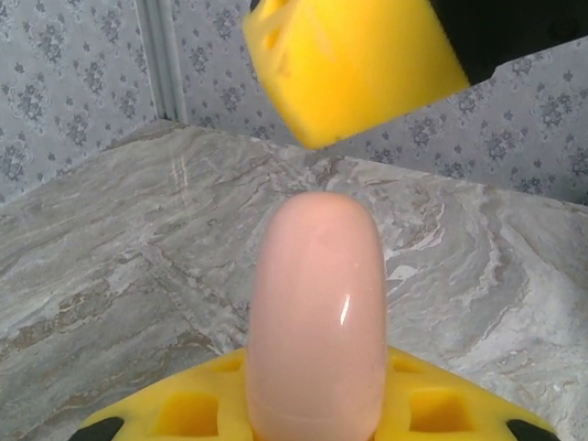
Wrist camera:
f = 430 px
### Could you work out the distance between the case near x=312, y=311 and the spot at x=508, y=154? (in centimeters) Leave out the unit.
67.4

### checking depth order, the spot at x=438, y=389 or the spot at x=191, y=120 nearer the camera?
spot at x=438, y=389

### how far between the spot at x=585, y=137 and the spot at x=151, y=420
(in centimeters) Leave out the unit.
68.9

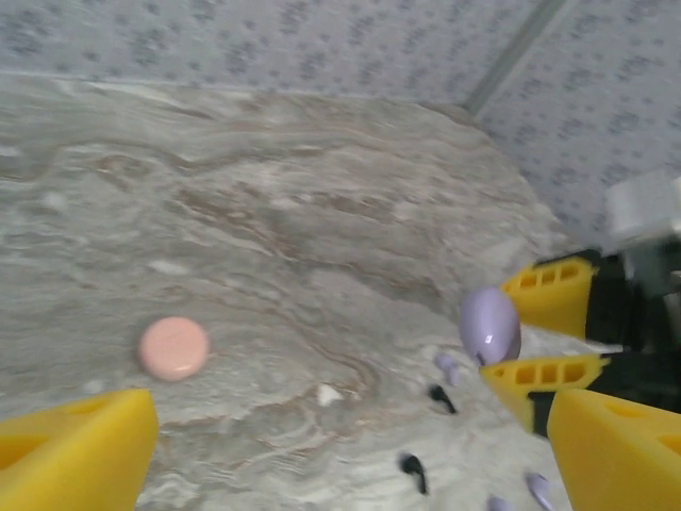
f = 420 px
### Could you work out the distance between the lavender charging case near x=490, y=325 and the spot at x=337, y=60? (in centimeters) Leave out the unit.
54.0

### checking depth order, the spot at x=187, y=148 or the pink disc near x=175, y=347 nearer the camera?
pink disc near x=175, y=347

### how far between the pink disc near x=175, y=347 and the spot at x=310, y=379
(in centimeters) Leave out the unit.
11.8

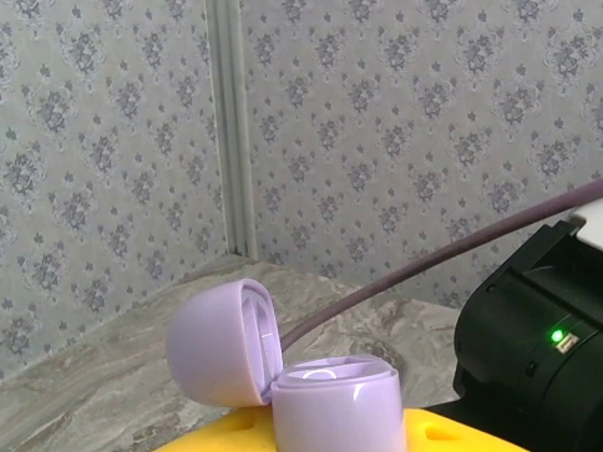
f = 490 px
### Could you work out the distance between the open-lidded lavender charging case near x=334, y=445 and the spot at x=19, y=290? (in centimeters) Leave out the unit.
66.8

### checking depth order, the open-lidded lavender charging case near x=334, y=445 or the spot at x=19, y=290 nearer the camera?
open-lidded lavender charging case near x=334, y=445

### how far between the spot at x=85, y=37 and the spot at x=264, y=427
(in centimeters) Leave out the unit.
69.4

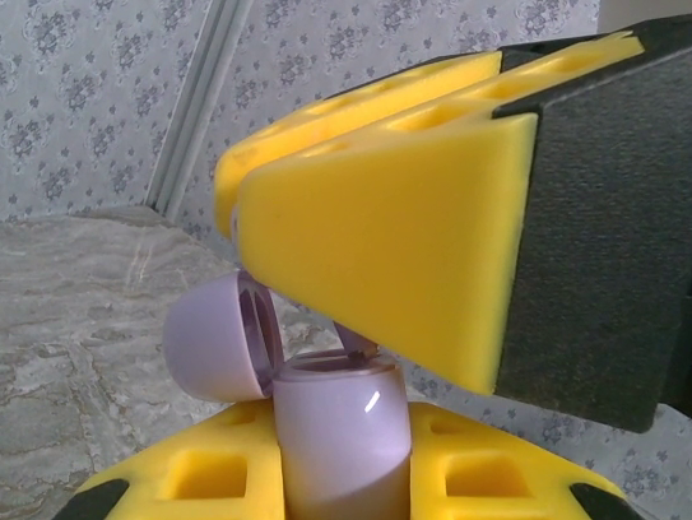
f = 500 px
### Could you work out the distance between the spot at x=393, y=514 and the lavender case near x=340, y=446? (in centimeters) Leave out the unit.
1.2

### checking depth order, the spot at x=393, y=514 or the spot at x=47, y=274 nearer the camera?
spot at x=393, y=514

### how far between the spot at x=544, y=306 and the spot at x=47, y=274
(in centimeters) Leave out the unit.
60.2

